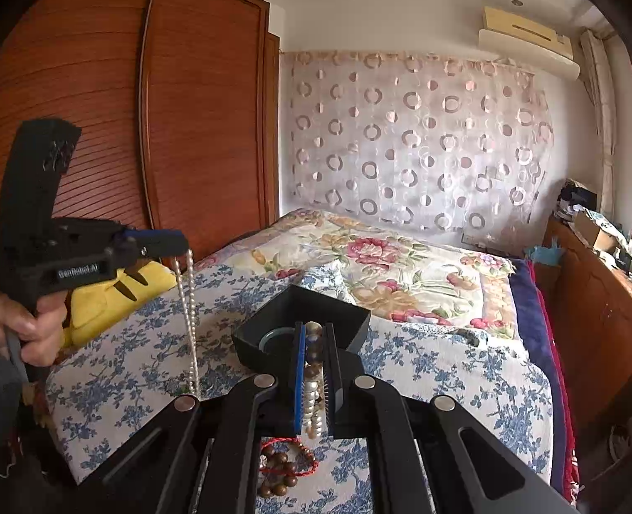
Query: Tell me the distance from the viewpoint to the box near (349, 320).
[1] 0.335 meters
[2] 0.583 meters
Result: 1
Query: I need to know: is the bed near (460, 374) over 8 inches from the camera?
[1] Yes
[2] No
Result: 1
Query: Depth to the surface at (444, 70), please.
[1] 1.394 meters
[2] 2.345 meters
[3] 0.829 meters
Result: 1
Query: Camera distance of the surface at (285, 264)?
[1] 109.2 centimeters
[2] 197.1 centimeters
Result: 1
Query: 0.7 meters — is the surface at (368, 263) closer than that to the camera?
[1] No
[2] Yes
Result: 1
